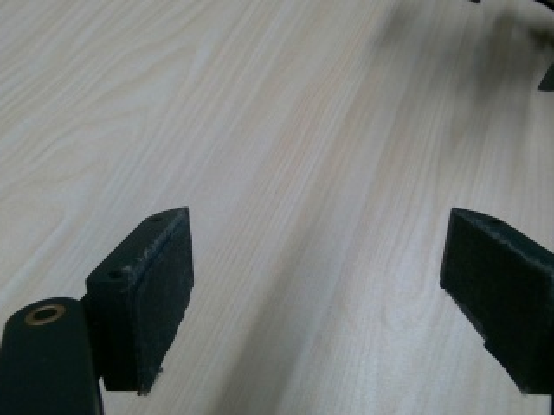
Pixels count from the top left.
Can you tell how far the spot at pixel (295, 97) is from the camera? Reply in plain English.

22.7 centimetres.

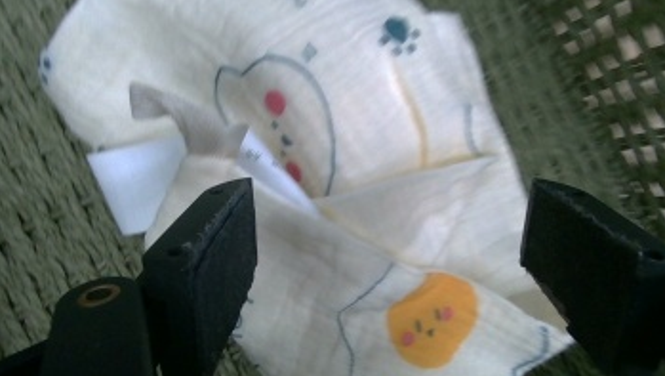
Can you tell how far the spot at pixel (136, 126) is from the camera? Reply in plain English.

15.7 centimetres.

